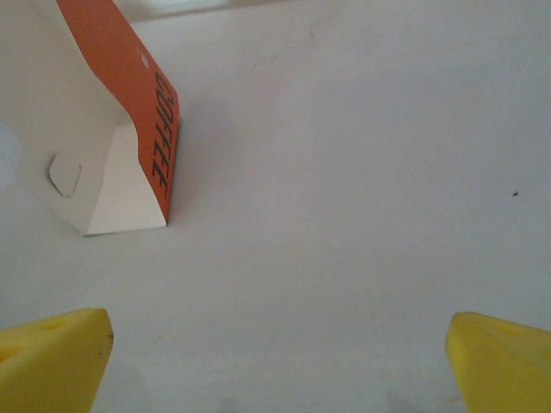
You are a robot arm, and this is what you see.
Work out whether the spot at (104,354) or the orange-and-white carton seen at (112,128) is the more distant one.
That would be the orange-and-white carton seen at (112,128).
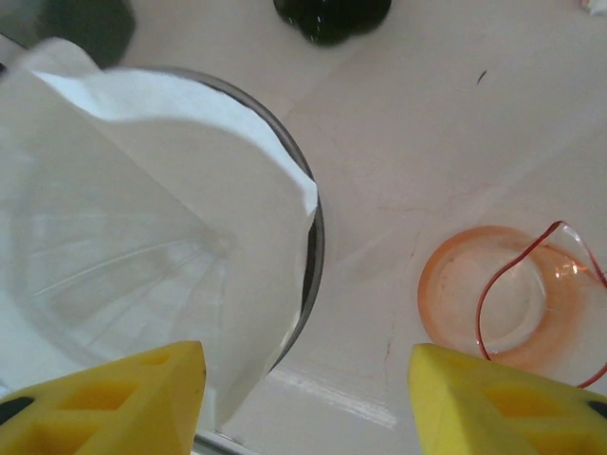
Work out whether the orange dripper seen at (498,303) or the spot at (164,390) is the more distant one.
That would be the orange dripper seen at (498,303).
